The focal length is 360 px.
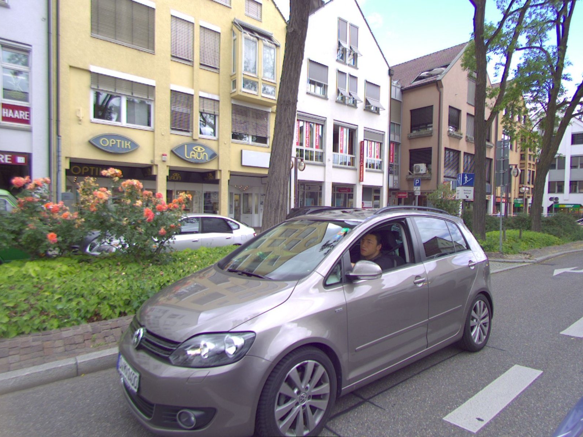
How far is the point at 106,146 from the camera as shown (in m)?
15.4

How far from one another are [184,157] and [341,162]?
41.5ft

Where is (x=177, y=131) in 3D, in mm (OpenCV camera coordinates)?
(-5425, -3997, 17485)

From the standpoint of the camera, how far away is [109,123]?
51.3 ft

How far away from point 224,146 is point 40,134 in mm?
7718

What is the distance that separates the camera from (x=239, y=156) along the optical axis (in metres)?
19.6

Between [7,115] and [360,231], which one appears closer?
[360,231]

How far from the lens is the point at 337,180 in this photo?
24.4m

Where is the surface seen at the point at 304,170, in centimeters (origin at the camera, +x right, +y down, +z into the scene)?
(82, -289, 2245)

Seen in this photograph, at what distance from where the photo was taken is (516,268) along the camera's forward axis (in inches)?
394

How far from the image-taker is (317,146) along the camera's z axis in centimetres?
2324

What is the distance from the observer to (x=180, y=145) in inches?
682

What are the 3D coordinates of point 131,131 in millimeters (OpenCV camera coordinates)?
(-7048, -3700, 16217)

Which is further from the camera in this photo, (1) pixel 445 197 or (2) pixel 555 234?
(1) pixel 445 197

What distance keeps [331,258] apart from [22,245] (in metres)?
4.41

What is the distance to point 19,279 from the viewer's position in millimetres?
4574

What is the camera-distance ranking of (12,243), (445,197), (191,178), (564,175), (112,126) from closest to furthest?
(12,243)
(112,126)
(191,178)
(445,197)
(564,175)

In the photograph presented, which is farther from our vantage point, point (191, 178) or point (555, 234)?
point (191, 178)

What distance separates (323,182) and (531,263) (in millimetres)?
14434

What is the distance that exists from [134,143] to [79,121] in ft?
6.98

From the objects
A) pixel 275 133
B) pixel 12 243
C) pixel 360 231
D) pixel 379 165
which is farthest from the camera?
pixel 379 165

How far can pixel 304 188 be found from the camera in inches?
1022

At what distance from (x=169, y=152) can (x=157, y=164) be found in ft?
2.70
